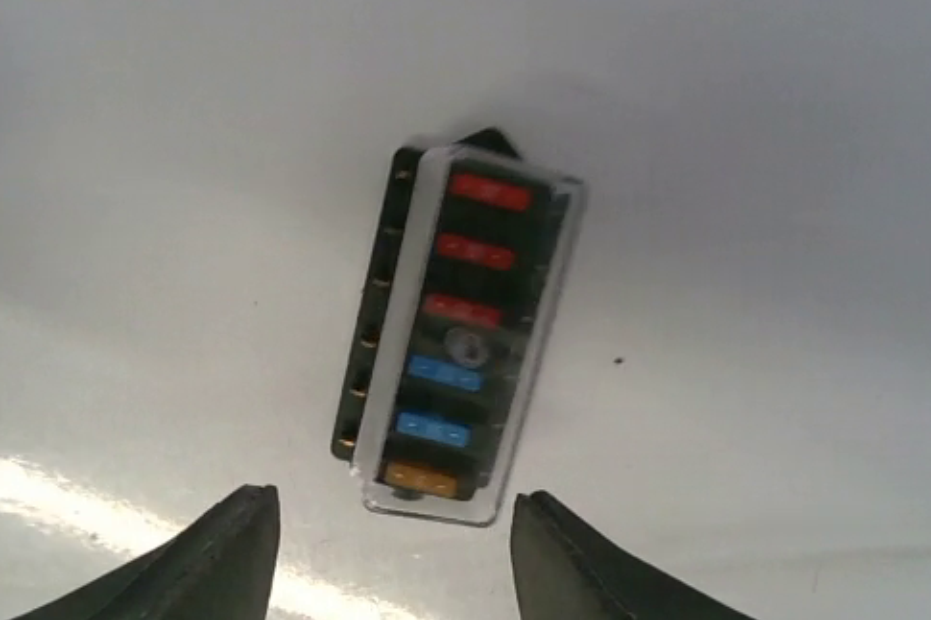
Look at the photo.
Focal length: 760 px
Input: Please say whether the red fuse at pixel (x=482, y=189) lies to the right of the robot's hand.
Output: Yep.
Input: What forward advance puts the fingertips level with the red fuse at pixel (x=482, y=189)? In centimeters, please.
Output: It's 8.2 cm.
